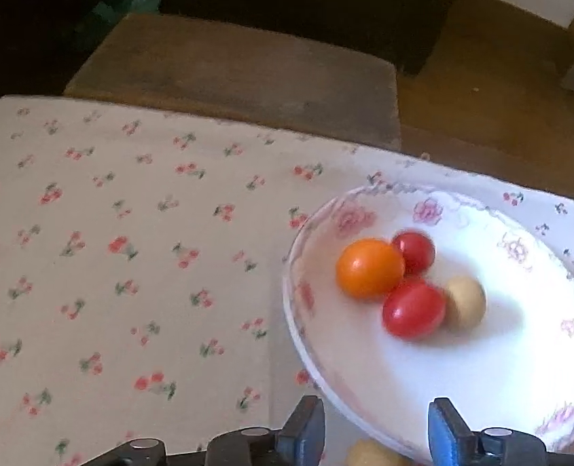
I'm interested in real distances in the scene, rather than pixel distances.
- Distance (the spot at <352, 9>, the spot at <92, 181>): 74.9 cm
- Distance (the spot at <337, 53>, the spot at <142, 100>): 20.3 cm
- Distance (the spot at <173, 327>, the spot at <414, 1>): 84.3 cm
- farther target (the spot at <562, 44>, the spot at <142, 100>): the spot at <562, 44>
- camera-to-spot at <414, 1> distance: 87.8 cm
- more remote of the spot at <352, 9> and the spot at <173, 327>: the spot at <352, 9>
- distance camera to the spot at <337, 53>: 48.1 cm
